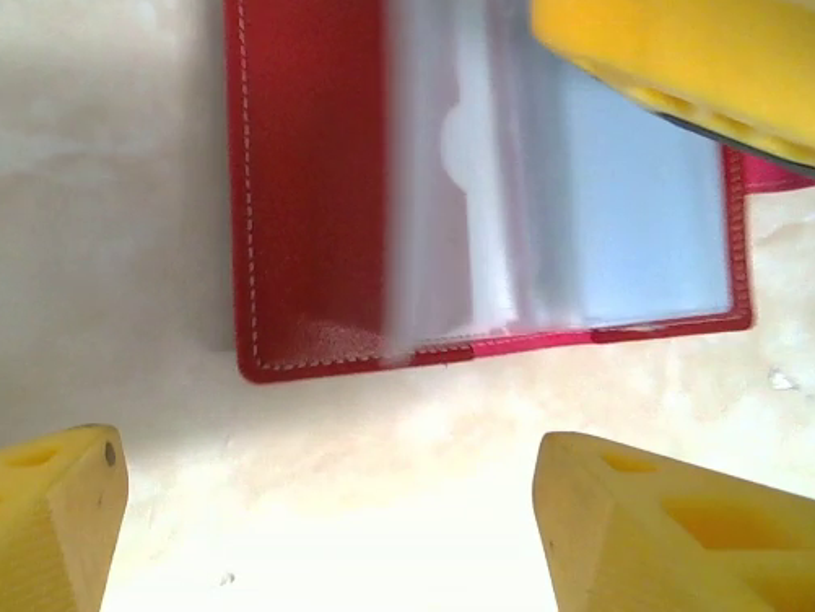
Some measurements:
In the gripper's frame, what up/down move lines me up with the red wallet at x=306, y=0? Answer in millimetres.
Up 53 millimetres.
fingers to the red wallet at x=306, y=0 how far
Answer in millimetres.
110 millimetres.
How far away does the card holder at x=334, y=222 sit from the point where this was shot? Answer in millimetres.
154 millimetres.
